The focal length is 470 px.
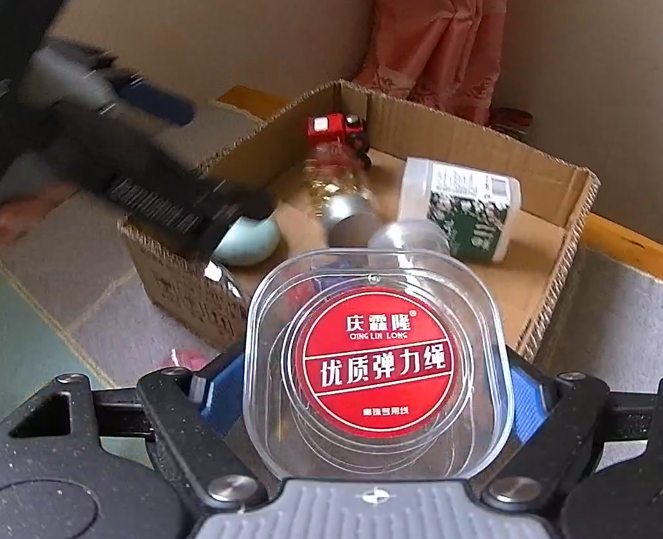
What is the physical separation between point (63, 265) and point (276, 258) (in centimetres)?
18.8

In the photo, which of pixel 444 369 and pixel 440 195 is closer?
pixel 444 369

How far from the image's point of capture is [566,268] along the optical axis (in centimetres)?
26.5

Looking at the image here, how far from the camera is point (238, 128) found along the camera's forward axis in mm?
481

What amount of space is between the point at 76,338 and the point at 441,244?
0.269 meters

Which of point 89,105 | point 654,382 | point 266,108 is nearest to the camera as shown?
point 89,105

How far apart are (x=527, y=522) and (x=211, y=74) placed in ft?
2.094

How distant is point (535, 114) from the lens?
1.038m

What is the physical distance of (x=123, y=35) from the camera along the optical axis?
0.441 meters

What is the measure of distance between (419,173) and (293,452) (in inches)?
9.75

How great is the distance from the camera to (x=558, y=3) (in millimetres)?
829

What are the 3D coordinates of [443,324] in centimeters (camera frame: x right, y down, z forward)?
(2.8, 1.4, 11.8)

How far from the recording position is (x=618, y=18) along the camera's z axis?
770 mm

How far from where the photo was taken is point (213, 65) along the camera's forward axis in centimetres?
58.3

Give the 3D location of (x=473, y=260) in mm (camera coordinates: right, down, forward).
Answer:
(106, -6, 350)

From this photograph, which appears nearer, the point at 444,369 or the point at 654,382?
the point at 444,369

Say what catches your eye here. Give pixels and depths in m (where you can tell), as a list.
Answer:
- red toy train (336, 128): 0.374 m
- red round label (376, 365): 0.113 m
- silver lid (336, 190)
- pale blue ball (247, 241): 0.329 m
- open cardboard box (558, 248)
- green label (465, 210): 0.310 m

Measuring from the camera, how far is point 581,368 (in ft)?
0.999
